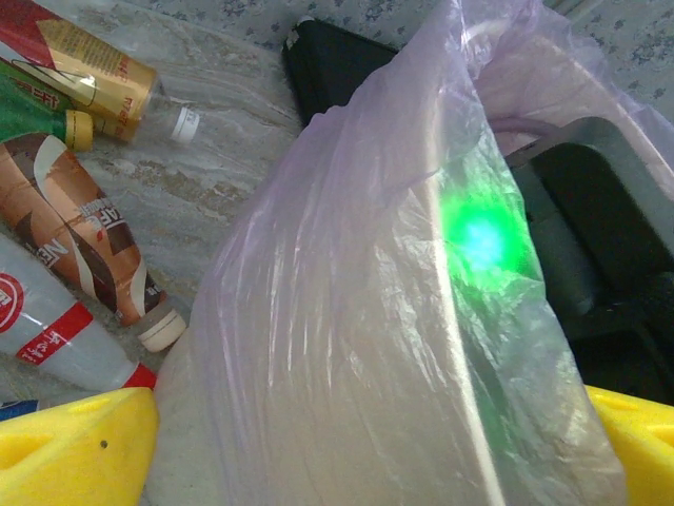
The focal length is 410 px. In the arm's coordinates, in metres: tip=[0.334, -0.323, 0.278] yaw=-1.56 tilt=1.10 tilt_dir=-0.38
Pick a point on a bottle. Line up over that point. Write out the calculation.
Bottle: at (64, 218)
Going straight down, the gripper lands at: (114, 461)
Error right in the picture ≈ -0.075 m
Error up in the picture ≈ 0.133 m
Picture right, in the arm's axes = (cos(yaw), sin(yaw)) = (cos(-1.56), sin(-1.56)) = (0.011, -1.000)
Picture up, in the arm's axes = (-sin(yaw), cos(yaw)) = (1.000, 0.011)
Move = error right · picture right + error up · picture up = -0.075 · (0.011, -1.000) + 0.133 · (1.000, 0.011) = (0.132, 0.076) m
Goal = tip + move = (0.334, -0.323) + (0.132, 0.076) = (0.466, -0.247) m
Distance to move = √(0.132² + 0.076²) = 0.152 m
Lined up before moving (within 0.02 m)? 0.152 ≥ 0.02, so no
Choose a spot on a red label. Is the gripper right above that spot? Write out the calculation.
Red label: at (76, 318)
Going straight down, the gripper lands at: (114, 461)
Error right in the picture ≈ -0.050 m
Error up in the picture ≈ 0.076 m
Picture right, in the arm's axes = (cos(yaw), sin(yaw)) = (cos(-1.56), sin(-1.56)) = (0.011, -1.000)
Picture up, in the arm's axes = (-sin(yaw), cos(yaw)) = (1.000, 0.011)
Move = error right · picture right + error up · picture up = -0.050 · (0.011, -1.000) + 0.076 · (1.000, 0.011) = (0.075, 0.051) m
Goal = tip + move = (0.334, -0.323) + (0.075, 0.051) = (0.409, -0.272) m
Distance to move = √(0.075² + 0.051²) = 0.091 m
Lined up (within 0.02 m)? 0.091 ≥ 0.02, so no
